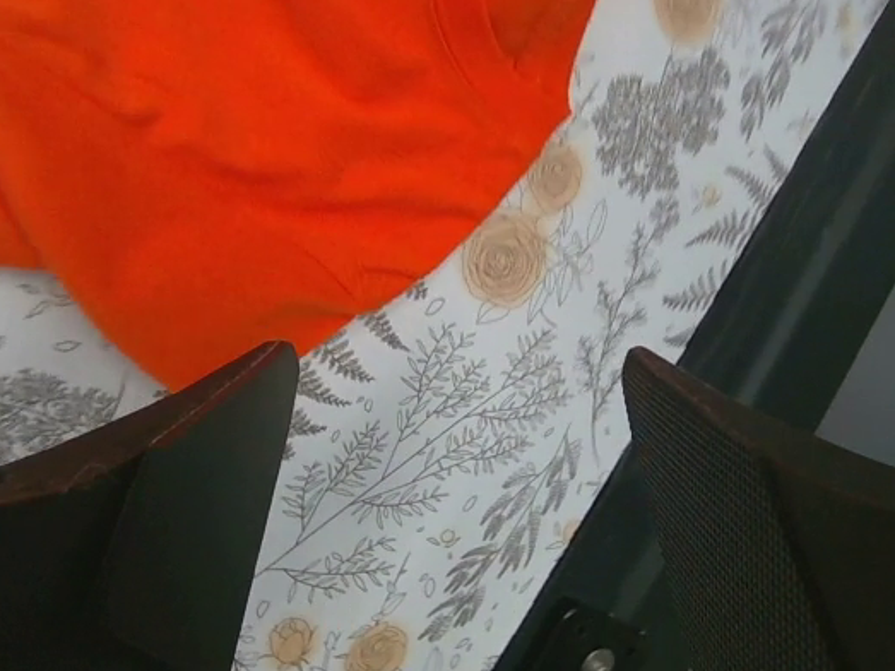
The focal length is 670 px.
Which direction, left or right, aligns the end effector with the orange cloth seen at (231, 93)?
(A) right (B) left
(B)
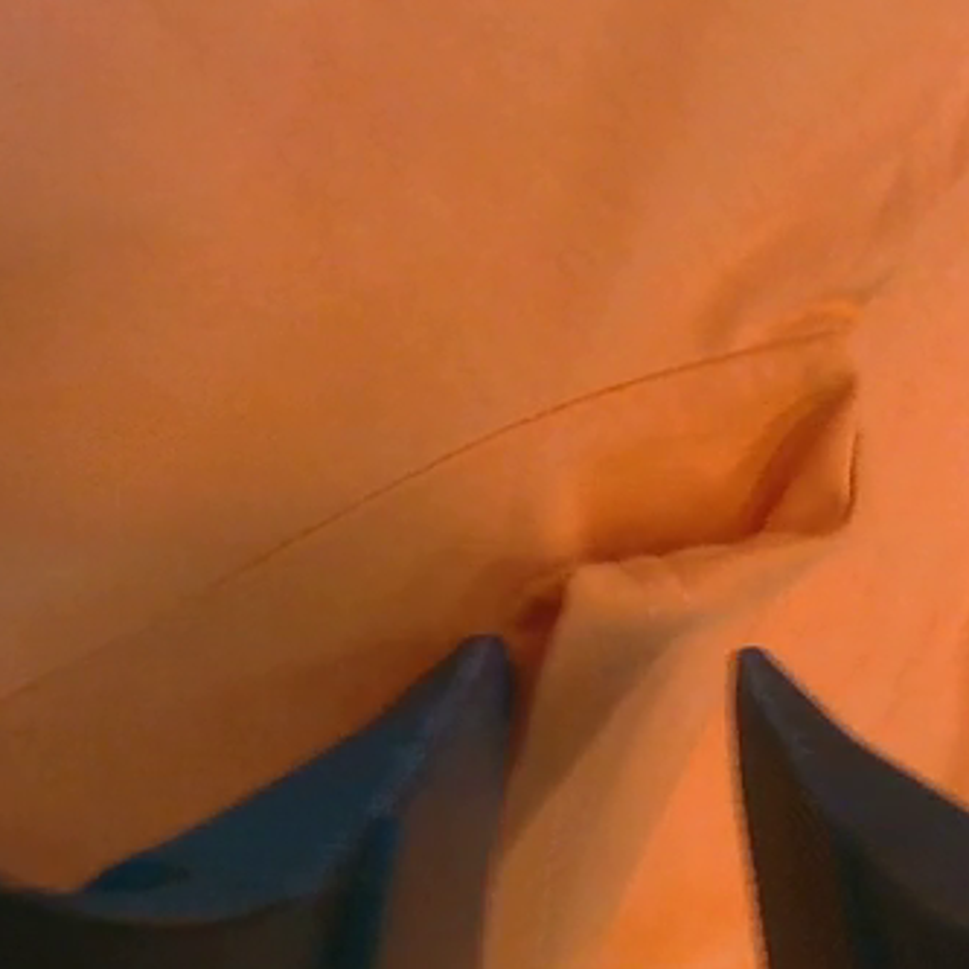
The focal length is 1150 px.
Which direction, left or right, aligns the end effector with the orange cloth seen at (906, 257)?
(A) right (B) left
(A)
